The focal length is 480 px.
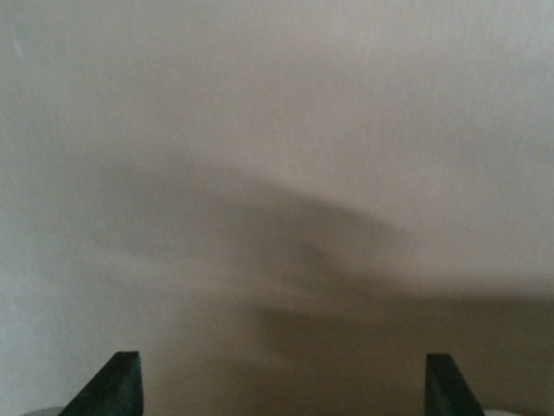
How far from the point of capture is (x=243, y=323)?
20.1 centimetres

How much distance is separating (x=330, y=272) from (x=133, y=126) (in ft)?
0.288

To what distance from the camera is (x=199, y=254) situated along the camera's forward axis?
18.6cm

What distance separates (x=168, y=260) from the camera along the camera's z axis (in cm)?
18.9

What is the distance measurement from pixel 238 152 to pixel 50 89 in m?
0.063

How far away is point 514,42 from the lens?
5.41 inches

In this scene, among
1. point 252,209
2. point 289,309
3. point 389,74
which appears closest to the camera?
point 389,74

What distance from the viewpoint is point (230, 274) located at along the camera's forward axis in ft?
0.620

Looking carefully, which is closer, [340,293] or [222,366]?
[340,293]

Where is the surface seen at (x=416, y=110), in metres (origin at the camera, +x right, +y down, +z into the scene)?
(0.045, -0.031, 0.150)

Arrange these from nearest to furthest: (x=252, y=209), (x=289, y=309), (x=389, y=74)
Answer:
(x=389, y=74) → (x=252, y=209) → (x=289, y=309)

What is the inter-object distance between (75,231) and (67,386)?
3.46 inches

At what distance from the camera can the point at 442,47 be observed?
0.460ft

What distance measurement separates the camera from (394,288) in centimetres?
18.6

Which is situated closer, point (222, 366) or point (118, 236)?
point (118, 236)

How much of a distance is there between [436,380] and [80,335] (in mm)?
151

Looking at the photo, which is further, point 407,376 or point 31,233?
point 407,376

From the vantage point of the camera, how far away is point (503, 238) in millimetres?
170

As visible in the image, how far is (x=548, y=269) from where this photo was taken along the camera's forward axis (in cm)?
17.5

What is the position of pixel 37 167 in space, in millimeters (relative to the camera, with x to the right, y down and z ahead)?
(-83, -14, 174)

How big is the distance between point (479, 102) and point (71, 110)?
13.2 cm

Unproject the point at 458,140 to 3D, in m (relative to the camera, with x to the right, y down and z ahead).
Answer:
(0.060, -0.022, 0.154)

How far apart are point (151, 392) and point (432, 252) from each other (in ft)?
0.470
